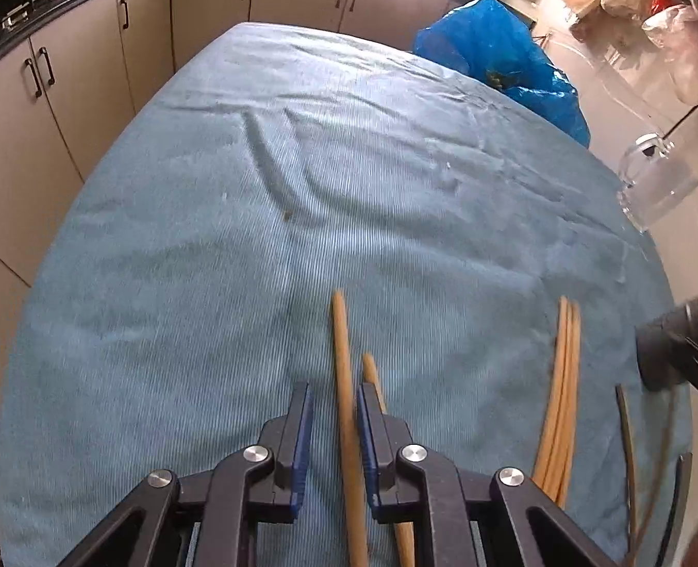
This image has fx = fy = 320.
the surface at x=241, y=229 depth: 15.2 cm
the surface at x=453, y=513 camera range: 5.2 cm
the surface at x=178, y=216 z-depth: 14.6 cm
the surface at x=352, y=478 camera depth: 11.0 cm
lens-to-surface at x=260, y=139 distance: 18.5 cm
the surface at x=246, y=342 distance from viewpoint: 12.8 cm
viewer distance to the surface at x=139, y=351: 11.2 cm
